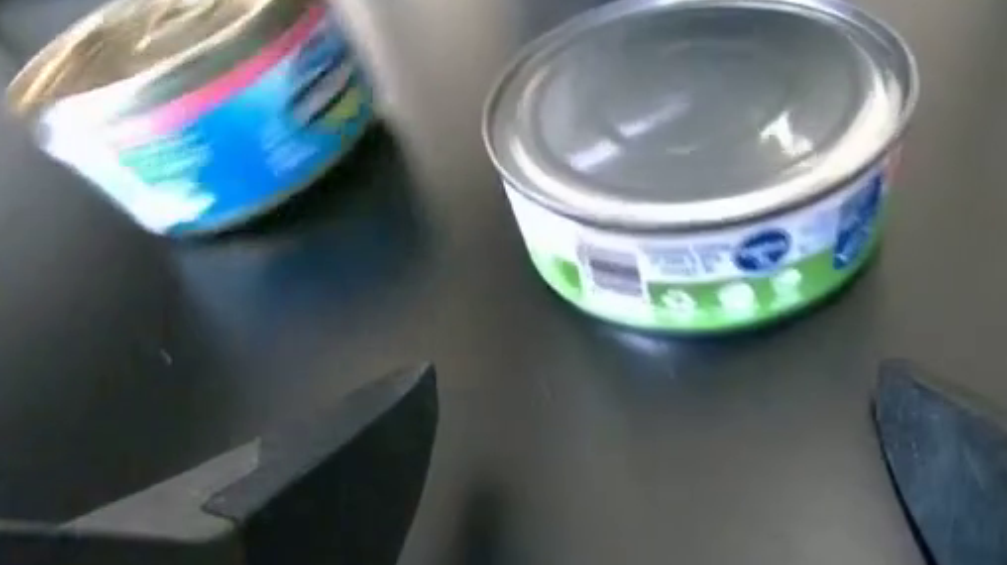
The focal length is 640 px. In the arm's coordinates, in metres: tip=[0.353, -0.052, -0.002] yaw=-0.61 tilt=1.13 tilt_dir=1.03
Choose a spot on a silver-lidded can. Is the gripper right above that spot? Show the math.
Silver-lidded can: at (671, 193)
Going straight down, the gripper lands at: (663, 410)
Gap right in the image ≈ 0.005 m
Gap up in the image ≈ 0.022 m
Image right, in the arm's axes = (cos(yaw), sin(yaw)) = (cos(-0.61), sin(-0.61)) = (0.820, -0.573)
Image up, in the arm's axes = (-sin(yaw), cos(yaw)) = (0.573, 0.820)
Move = gap right × image right + gap up × image up = 0.005 × (0.820, -0.573) + 0.022 × (0.573, 0.820) = (0.017, 0.015) m
New position = tip + move = (0.353, -0.052) + (0.017, 0.015) = (0.370, -0.037) m
Distance to move = √(0.017² + 0.015²) = 0.023 m
Lined up (within 0.02 m)? 0.023 ≥ 0.02, so no
